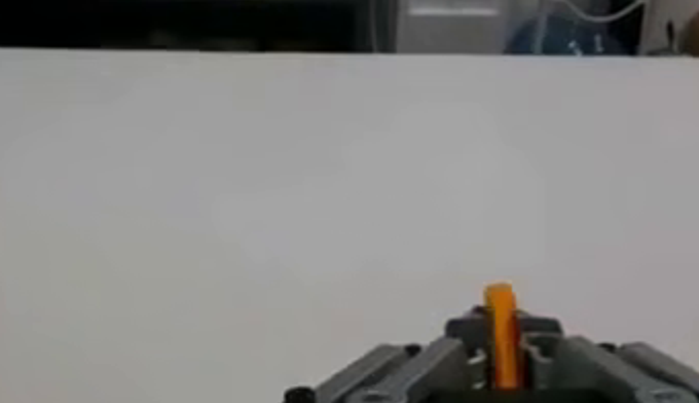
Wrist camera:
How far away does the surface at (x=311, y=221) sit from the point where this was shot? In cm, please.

41.8

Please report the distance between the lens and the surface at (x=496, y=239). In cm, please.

40.3

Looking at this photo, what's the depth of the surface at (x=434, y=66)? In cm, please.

60.2

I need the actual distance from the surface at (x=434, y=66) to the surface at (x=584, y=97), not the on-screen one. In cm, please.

13.7

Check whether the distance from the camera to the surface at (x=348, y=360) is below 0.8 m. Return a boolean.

true

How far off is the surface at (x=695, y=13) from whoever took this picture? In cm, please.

214.7

